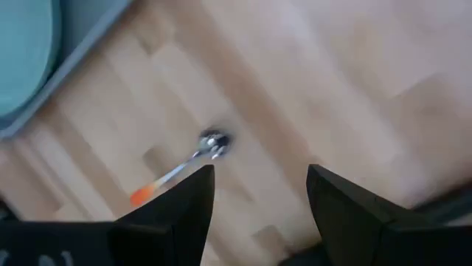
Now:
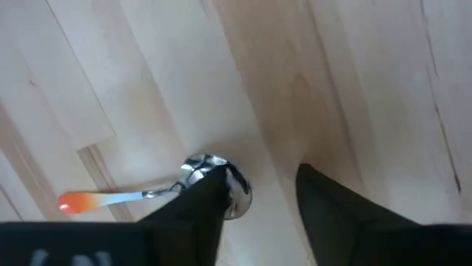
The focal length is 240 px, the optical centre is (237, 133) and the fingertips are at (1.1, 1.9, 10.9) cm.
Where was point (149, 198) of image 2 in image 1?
[184, 166]
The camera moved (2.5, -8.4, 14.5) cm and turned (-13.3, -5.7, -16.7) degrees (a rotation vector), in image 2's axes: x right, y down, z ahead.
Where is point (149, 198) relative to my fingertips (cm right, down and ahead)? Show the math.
Same point in image 1: (184, 166)
Lens distortion: small
Without the rotation = (184, 166) rotated by (13.3, 5.7, 16.7) degrees = (209, 98)
Shift in y = 98 - 198 = -100 px
Pixels from centre = 98 - 133 = -35 px
Depth = (focal length · move down - pixels from centre · move ahead) / shift = (240 · (-8.4) - (-35) · 14.5) / (-100) = (-2016 - (-507.5)) / (-100) = -1508.5 / (-100) = 15.1 cm
Right of the camera = (x - centre x) · depth / focal length = (149 - 237) · 15.1 / 240 = -5.5 cm
Down from the camera = (y - centre y) · depth / focal length = (198 - 133) · 15.1 / 240 = 4.1 cm
From the fingertips = (right, down, depth) - fingertips = (-5.5, 4.1, 15.1) - (1.1, 1.9, 10.9) = (-6.6, 2.2, 4.2) cm
Between the fingers? no
